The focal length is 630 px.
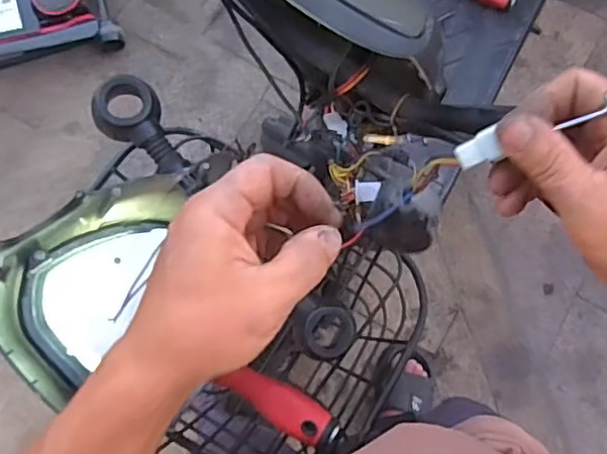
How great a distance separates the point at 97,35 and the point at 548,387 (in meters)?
1.166

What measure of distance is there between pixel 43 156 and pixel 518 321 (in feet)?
3.293

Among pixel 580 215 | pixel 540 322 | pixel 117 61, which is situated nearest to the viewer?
pixel 580 215

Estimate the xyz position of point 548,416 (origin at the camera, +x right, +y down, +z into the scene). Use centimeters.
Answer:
(47.1, 36.1, 118.9)

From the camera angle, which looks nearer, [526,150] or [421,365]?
[526,150]

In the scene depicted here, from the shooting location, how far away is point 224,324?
28.9cm

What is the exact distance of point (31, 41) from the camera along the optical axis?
1366mm

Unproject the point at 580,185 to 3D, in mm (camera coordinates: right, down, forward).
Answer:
(121, -18, 261)

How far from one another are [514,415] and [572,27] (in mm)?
794

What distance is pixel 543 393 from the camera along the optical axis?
46.91 inches

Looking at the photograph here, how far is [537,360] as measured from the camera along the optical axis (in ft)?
3.924

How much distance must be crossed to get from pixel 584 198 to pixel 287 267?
0.138 meters

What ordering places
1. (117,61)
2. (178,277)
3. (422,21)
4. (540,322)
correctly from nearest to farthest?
(178,277)
(422,21)
(540,322)
(117,61)

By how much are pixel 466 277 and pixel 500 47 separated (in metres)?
0.468

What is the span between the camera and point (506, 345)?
1.215 m

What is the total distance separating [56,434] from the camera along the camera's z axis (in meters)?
0.295

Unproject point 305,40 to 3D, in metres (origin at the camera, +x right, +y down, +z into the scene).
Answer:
(0.002, -0.146, 0.482)

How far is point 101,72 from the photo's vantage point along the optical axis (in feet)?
4.530

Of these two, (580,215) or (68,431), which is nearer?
(580,215)

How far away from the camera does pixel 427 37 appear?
420 millimetres

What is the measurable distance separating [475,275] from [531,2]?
0.533 metres

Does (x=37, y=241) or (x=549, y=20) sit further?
(x=549, y=20)

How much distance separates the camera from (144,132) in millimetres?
513
